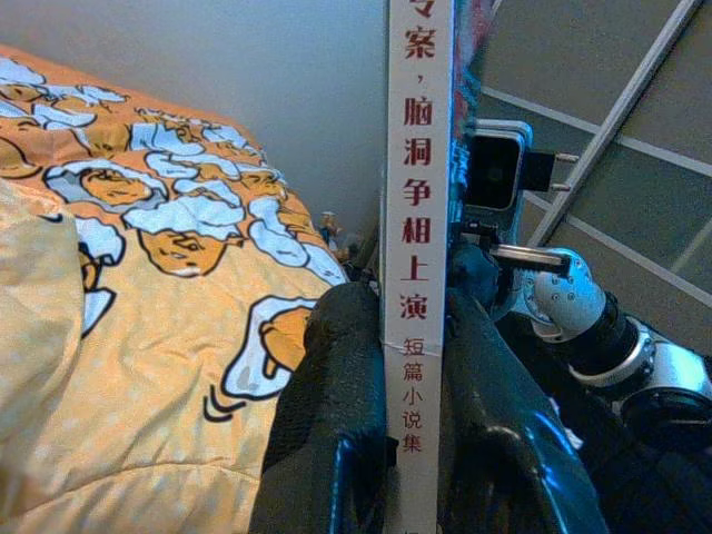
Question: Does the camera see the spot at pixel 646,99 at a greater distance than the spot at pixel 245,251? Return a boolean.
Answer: true

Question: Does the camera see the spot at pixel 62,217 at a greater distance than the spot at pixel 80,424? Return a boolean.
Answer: true

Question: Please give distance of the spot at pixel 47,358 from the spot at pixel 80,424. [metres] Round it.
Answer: about 0.06 metres

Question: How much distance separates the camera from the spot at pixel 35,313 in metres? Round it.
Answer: about 0.41 metres

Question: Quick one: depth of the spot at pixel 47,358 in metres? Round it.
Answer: about 0.37 metres

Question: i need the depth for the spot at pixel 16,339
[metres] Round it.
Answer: about 0.36 metres

